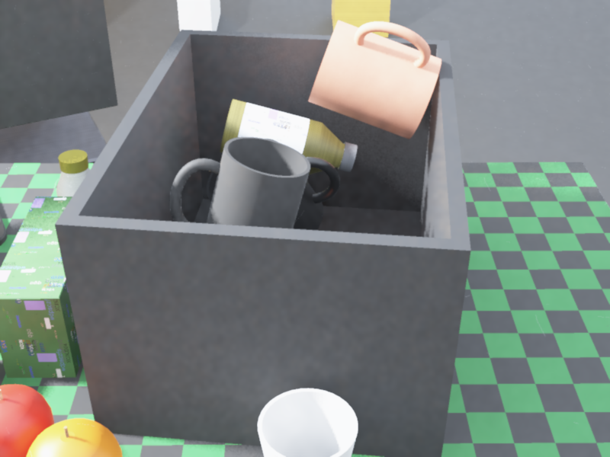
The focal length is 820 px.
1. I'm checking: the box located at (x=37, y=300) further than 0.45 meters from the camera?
yes
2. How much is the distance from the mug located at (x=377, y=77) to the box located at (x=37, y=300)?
0.383 meters
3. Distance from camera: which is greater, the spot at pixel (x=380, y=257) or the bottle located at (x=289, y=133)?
the bottle located at (x=289, y=133)
